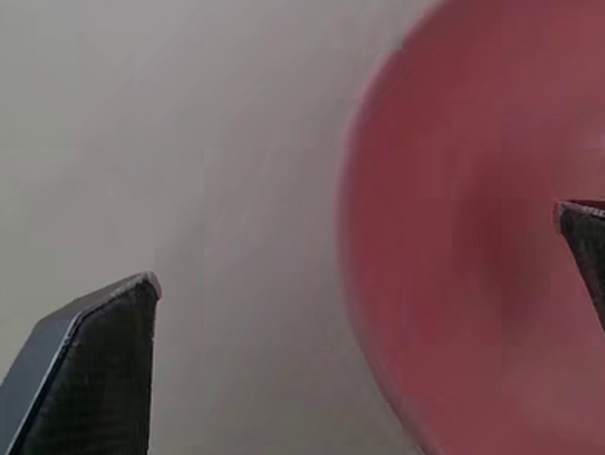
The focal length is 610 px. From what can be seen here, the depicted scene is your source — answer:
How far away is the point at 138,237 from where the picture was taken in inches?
7.08

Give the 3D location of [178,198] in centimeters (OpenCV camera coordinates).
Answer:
(-3.7, -0.9, 18.3)

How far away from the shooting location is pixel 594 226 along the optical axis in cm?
9.3

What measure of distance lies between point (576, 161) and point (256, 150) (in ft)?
0.296

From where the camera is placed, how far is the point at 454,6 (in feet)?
0.433

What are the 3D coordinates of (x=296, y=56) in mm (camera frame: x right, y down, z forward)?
(-2, -56, 199)

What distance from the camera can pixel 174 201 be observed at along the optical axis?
18.3cm

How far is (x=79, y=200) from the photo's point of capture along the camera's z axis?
186 millimetres

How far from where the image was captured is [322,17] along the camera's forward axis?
203mm

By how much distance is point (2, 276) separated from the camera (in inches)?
7.05

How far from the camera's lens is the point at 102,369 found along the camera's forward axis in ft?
0.262

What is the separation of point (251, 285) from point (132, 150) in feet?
0.195

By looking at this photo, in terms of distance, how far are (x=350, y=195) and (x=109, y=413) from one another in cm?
6.3

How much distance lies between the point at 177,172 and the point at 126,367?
10.7cm

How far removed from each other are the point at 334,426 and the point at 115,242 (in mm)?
82

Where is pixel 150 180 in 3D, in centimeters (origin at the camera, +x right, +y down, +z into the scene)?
(-4.6, -1.4, 18.6)

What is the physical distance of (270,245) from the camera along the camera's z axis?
17.6cm

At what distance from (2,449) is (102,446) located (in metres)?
0.017
